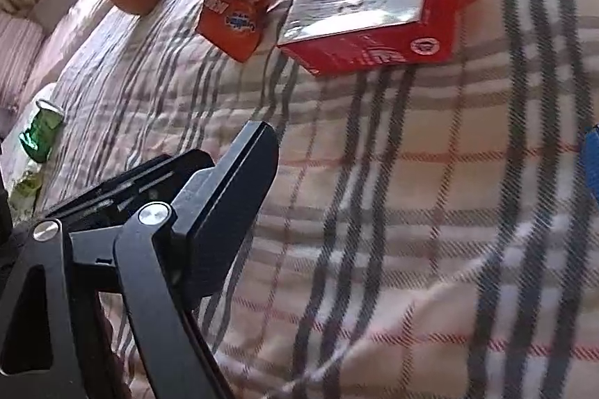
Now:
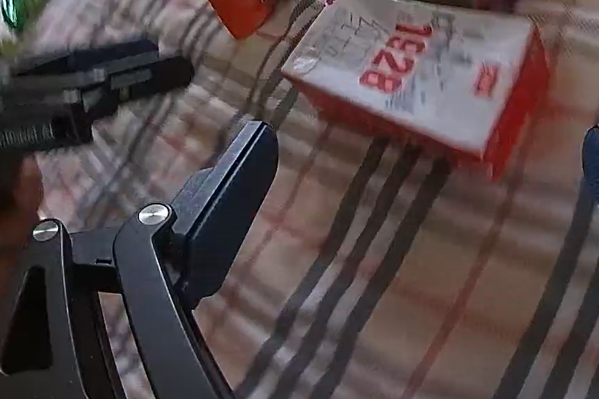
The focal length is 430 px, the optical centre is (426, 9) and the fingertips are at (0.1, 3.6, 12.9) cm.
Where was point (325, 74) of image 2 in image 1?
[309, 29]
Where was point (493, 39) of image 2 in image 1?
out of view
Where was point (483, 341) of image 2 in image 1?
[478, 166]
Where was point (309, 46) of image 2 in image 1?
[293, 21]
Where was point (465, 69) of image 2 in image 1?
out of view
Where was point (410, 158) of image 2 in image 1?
[387, 72]
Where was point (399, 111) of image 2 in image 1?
[362, 27]
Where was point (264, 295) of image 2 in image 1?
[309, 218]
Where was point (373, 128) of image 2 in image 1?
[355, 65]
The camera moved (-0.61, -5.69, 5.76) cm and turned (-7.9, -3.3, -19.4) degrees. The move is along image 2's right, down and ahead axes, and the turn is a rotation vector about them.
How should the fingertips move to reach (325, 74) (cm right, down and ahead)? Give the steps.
Match in image 1: (309, 29)
Lens distortion: small
Corrected for the turn = (309, 29) rotated by (7.9, 3.3, 19.4) degrees = (344, -65)
Disparity in y = -65 − 74 = -139 px
Pixels from centre = -65 − 9 = -74 px
Depth = (focal length × move down − pixels from centre × move ahead) / disparity = (430 × (-5.69) − (-74) × 5.76) / (-139) = (-2446.7 − (-426.24)) / (-139) = -2020.46 / (-139) = 14.5 cm
Right of the camera = (x − centre x) × depth / focal length = (325 − 426) × 14.5 / 430 = -3.4 cm
Down from the camera = (y − centre y) × depth / focal length = (74 − 9) × 14.5 / 430 = 2.2 cm
From the fingertips = (right, down, depth) − fingertips = (-3.4, 2.2, 14.5) − (0.1, 3.6, 12.9) = (-3.5, -1.4, 1.6) cm
Between the fingers? no
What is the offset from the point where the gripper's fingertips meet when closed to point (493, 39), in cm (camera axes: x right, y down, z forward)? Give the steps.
Match in image 1: out of view, so can't triangulate
Depth ≈ 13.5 cm
Right of the camera = (x − centre x) × depth / focal length = (493 − 426) × 13.5 / 430 = 2.1 cm
Down from the camera = (y − centre y) × depth / focal length = (39 − 9) × 13.5 / 430 = 0.9 cm
From the fingertips = (right, down, depth) − fingertips = (2.1, 0.9, 13.5) − (0.1, 3.6, 12.9) = (2.0, -2.7, 0.6) cm
Between the fingers? no
